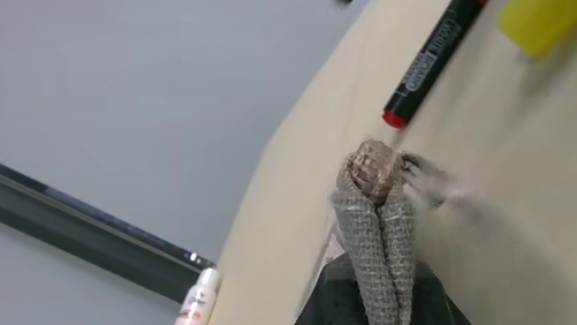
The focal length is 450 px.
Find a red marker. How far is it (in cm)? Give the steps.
Location: (443, 40)
Endpoints: (433, 31), (457, 46)
Span in pixels = sqrt((457 - 433)^2 + (46 - 31)^2) = 28 px
Real span ≈ 1.5 cm
Depth = focal length * real span / span in pixels = 450 * 1.5 / 28 = 24.1 cm
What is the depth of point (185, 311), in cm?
52.1
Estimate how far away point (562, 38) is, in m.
0.149
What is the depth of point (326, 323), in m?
0.065
